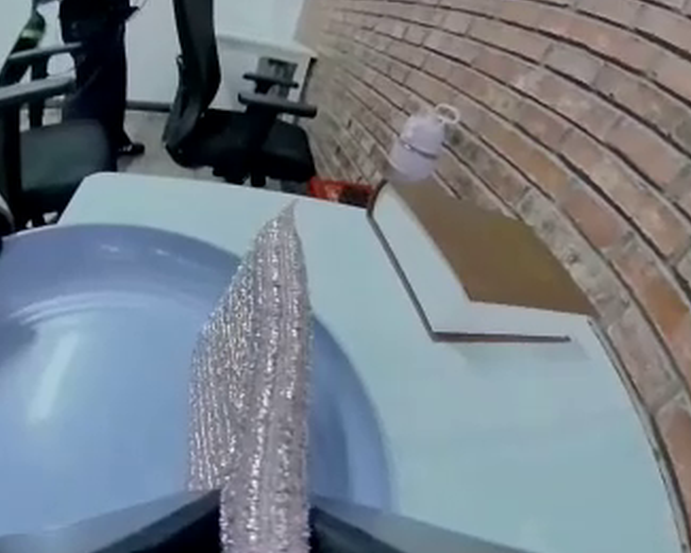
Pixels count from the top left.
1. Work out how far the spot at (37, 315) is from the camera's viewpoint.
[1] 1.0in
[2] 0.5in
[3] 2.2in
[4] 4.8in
[4]
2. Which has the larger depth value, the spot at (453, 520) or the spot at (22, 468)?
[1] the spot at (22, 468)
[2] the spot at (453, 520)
[2]
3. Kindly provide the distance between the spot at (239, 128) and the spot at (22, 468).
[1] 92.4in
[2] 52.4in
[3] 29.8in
[2]
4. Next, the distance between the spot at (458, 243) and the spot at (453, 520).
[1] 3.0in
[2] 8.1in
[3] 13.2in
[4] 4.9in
[2]
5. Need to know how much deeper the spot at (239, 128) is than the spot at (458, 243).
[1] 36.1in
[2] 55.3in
[1]
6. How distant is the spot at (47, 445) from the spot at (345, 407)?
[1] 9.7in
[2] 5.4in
[2]
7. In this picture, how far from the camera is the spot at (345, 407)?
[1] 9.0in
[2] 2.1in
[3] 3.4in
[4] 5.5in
[4]
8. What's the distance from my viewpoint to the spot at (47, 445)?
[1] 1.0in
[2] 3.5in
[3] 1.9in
[2]
